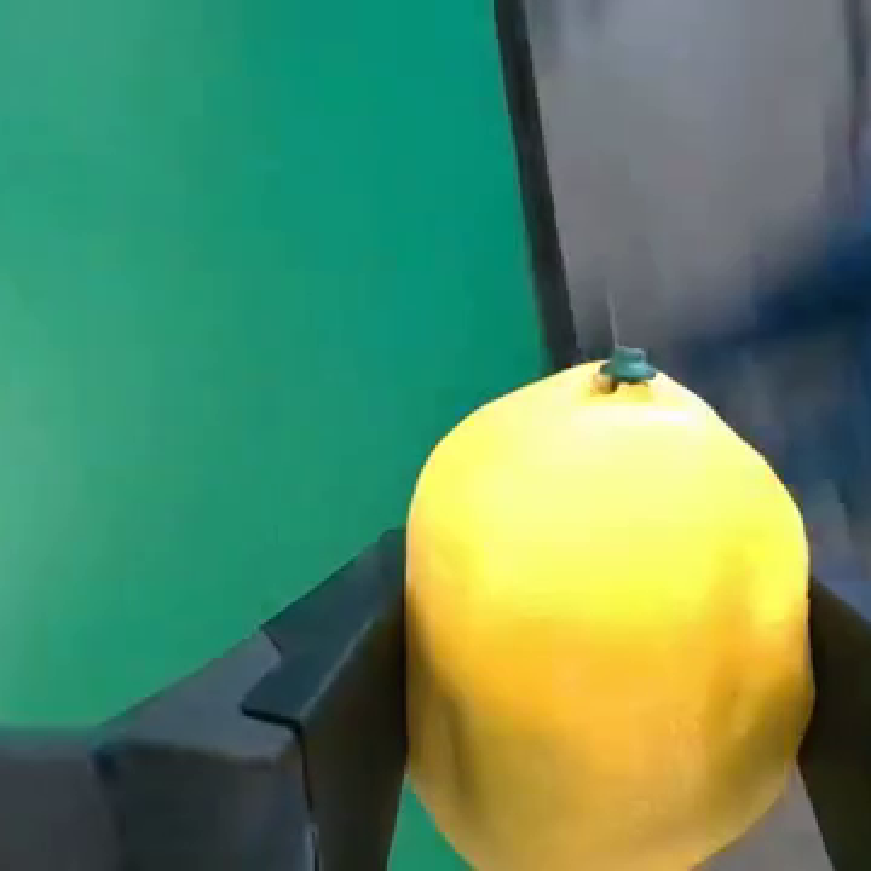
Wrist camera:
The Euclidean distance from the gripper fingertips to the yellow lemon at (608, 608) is 3 centimetres.
